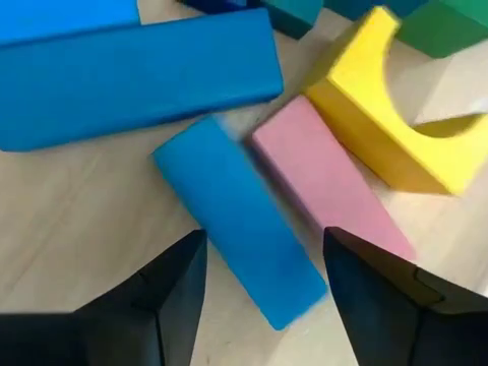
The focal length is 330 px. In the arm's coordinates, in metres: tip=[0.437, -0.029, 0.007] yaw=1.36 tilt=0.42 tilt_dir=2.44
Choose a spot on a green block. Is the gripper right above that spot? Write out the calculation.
Green block: at (449, 24)
Spot straight below the gripper: (263, 240)
Gap right in the image ≈ 0.062 m
Gap up in the image ≈ 0.073 m
Image right, in the arm's axes = (cos(yaw), sin(yaw)) = (cos(1.36), sin(1.36)) = (0.209, 0.978)
Image up, in the arm's axes = (-sin(yaw), cos(yaw)) = (-0.978, 0.209)
Move = gap right · image right + gap up · image up = 0.062 · (0.209, 0.978) + 0.073 · (-0.978, 0.209) = (-0.058, 0.076) m
Goal = tip + move = (0.437, -0.029) + (-0.058, 0.076) = (0.379, 0.047) m
Distance to move = √((-0.058)² + 0.076²) = 0.096 m
Lined up (within 0.02 m)? 0.096 ≥ 0.02, so no
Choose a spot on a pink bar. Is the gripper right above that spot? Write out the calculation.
Pink bar: at (301, 150)
Spot straight below the gripper: (263, 240)
Gap right in the image ≈ 0.012 m
Gap up in the image ≈ 0.029 m
Image right, in the arm's axes = (cos(yaw), sin(yaw)) = (cos(1.36), sin(1.36)) = (0.209, 0.978)
Image up, in the arm's axes = (-sin(yaw), cos(yaw)) = (-0.978, 0.209)
Move = gap right · image right + gap up · image up = 0.012 · (0.209, 0.978) + 0.029 · (-0.978, 0.209) = (-0.026, 0.018) m
Goal = tip + move = (0.437, -0.029) + (-0.026, 0.018) = (0.411, -0.011) m
Distance to move = √((-0.026)² + 0.018²) = 0.032 m
Lined up (within 0.02 m)? 0.032 ≥ 0.02, so no
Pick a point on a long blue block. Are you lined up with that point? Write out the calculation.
Long blue block: at (96, 84)
Spot straight below the gripper: (263, 240)
Gap right in the image ≈ -0.052 m
Gap up in the image ≈ 0.047 m
Image right, in the arm's axes = (cos(yaw), sin(yaw)) = (cos(1.36), sin(1.36)) = (0.209, 0.978)
Image up, in the arm's axes = (-sin(yaw), cos(yaw)) = (-0.978, 0.209)
Move = gap right · image right + gap up · image up = -0.052 · (0.209, 0.978) + 0.047 · (-0.978, 0.209) = (-0.057, -0.041) m
Goal = tip + move = (0.437, -0.029) + (-0.057, -0.041) = (0.380, -0.070) m
Distance to move = √((-0.057)² + (-0.041)²) = 0.070 m
Lined up (within 0.02 m)? 0.070 ≥ 0.02, so no
